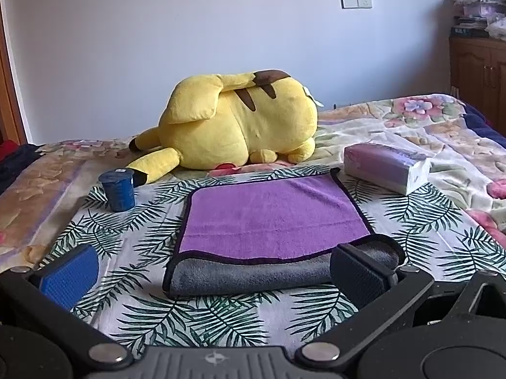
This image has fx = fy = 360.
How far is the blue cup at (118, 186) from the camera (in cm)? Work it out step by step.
Physical size ≈ 8.2 cm
Edge pixels: (114, 169), (124, 210)
Size in pixels = √((124 - 114)² + (210 - 169)²) = 42 px
Depth = focal length · physical size / size in pixels = 360 · 8.2 / 42 = 70.3 cm
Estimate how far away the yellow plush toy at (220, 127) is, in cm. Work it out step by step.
Physical size ≈ 21.6 cm
Edge pixels: (213, 74), (225, 162)
Size in pixels = √((225 - 213)² + (162 - 74)²) = 89 px
Depth = focal length · physical size / size in pixels = 360 · 21.6 / 89 = 87.4 cm
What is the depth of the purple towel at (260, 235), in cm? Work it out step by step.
Physical size ≈ 29.3 cm
Edge pixels: (176, 245), (367, 224)
Size in pixels = √((367 - 176)² + (245 - 224)²) = 192 px
Depth = focal length · physical size / size in pixels = 360 · 29.3 / 192 = 54.9 cm
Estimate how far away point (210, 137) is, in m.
0.83
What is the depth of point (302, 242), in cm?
49.9
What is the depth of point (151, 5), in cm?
173.1
